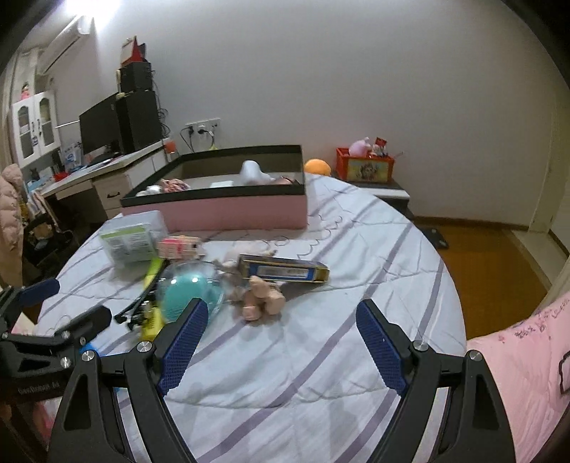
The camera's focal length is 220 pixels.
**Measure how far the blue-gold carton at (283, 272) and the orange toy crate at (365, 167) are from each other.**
114.0 centimetres

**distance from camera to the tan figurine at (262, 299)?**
16.8 centimetres

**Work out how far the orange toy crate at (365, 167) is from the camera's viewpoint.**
111.0 centimetres

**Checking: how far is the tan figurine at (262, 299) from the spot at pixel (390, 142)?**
143.3 centimetres

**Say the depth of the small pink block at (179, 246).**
20.7 centimetres

